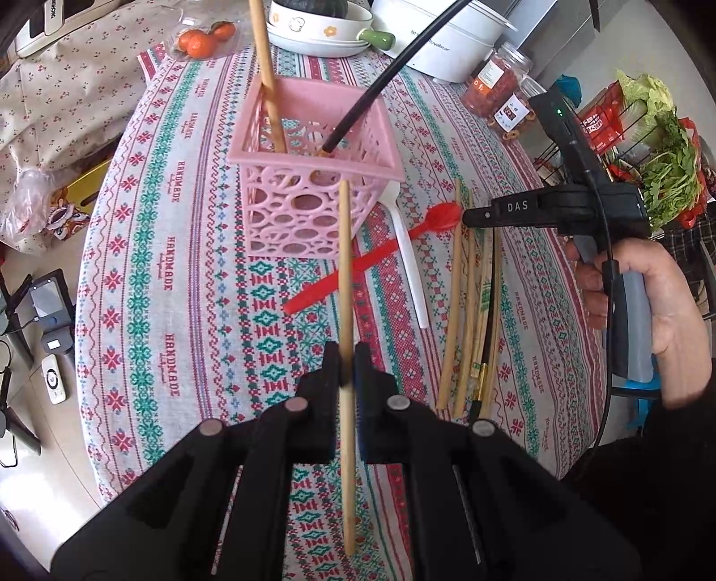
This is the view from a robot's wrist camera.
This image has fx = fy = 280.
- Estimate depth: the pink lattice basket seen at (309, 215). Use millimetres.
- about 145 millimetres
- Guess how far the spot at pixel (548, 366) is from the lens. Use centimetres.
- about 22.7 centimetres
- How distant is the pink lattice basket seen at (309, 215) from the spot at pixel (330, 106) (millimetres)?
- about 70 millimetres
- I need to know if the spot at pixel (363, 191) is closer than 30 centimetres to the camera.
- yes
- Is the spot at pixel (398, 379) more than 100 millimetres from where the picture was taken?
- yes
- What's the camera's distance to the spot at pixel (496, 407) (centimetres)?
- about 19.7 centimetres
